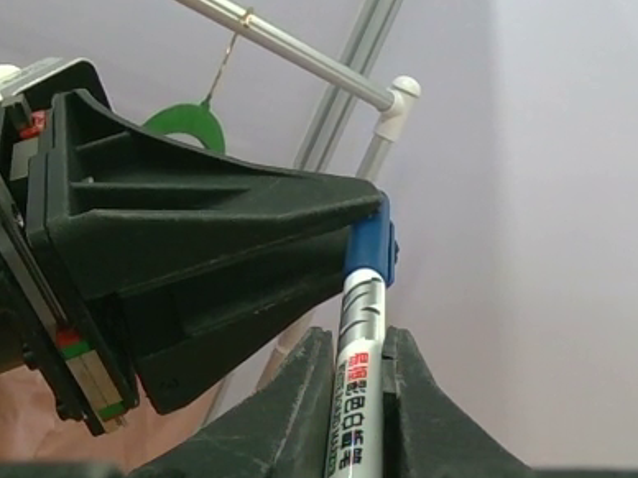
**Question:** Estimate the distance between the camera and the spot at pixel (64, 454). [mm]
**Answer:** Around 602 millimeters

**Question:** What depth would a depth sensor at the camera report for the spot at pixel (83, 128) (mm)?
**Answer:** Around 234 millimeters

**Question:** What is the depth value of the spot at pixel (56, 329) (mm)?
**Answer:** Around 180 millimeters

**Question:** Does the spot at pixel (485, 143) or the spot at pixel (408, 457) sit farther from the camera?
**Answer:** The spot at pixel (485, 143)

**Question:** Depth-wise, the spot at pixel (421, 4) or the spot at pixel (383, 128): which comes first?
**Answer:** The spot at pixel (383, 128)

